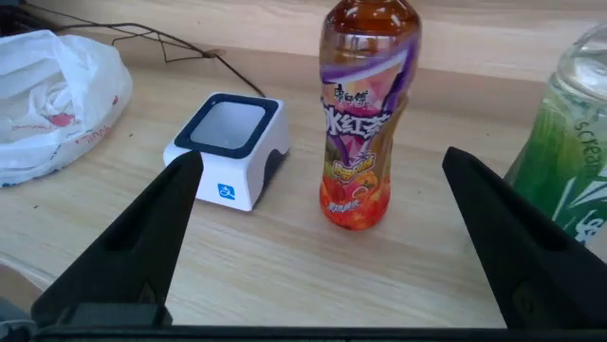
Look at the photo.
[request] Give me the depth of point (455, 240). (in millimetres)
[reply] 275 mm.
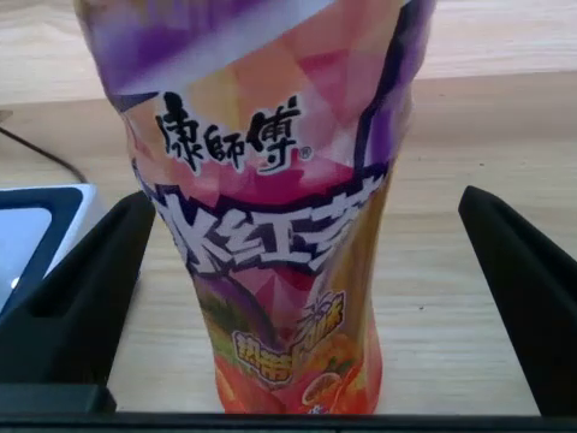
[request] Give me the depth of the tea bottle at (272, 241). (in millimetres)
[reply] 70 mm.
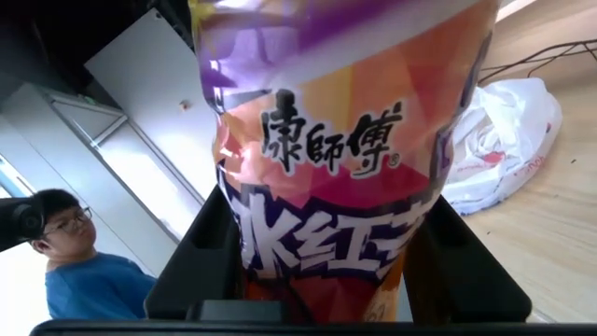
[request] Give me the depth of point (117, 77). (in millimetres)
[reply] 3591 mm.
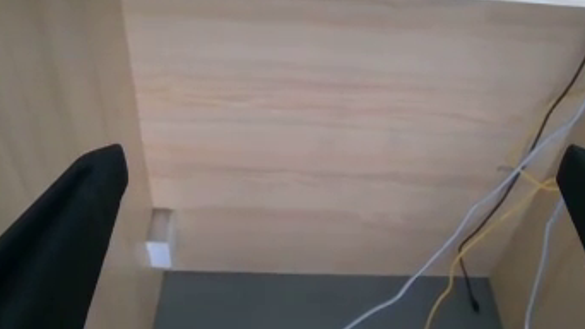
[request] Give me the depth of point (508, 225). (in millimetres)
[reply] 1142 mm.
